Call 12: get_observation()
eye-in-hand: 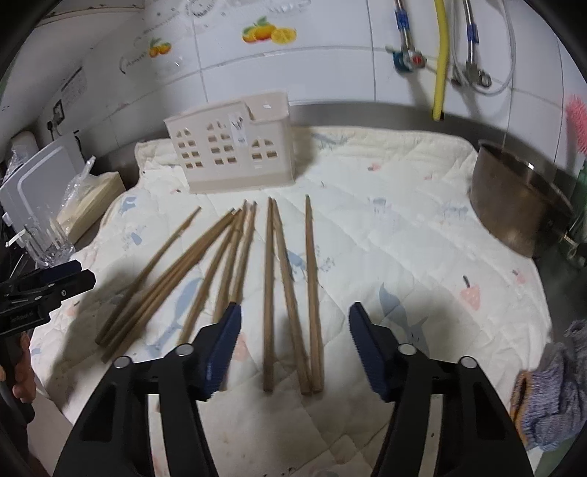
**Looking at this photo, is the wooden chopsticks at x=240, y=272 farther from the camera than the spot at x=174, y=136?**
No.

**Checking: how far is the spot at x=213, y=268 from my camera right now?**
That's 22cm.

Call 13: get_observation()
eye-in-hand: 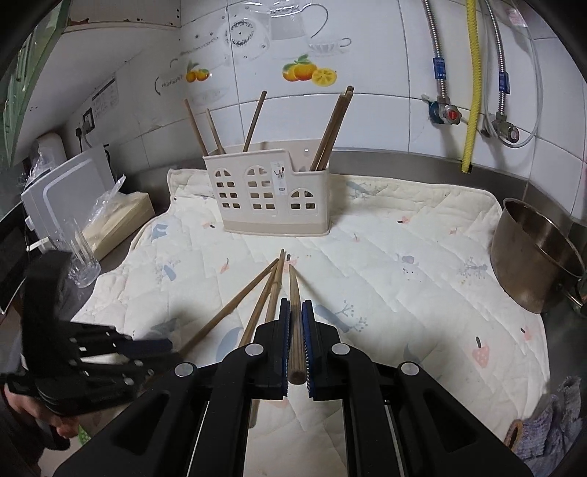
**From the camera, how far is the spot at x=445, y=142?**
32cm from the camera.

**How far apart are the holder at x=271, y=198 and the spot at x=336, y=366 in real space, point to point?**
About 29cm, straight-line.

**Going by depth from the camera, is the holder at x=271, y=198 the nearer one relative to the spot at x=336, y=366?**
No.

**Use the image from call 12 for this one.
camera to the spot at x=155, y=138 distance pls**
The camera is 41cm from the spot at x=155, y=138.

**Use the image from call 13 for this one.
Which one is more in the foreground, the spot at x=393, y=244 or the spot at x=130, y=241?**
Going with the spot at x=393, y=244.

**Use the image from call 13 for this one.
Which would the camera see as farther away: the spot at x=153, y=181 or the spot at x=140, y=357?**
Looks like the spot at x=153, y=181.

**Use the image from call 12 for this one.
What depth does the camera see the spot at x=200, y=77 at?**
The camera is 33cm from the spot at x=200, y=77.

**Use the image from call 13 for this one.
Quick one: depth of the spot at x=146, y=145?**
It's 49cm away.

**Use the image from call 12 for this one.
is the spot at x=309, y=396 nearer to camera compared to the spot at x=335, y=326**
Yes.

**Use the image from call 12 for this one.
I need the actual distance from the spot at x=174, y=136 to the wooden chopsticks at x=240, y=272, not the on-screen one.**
Straight line: 26cm.

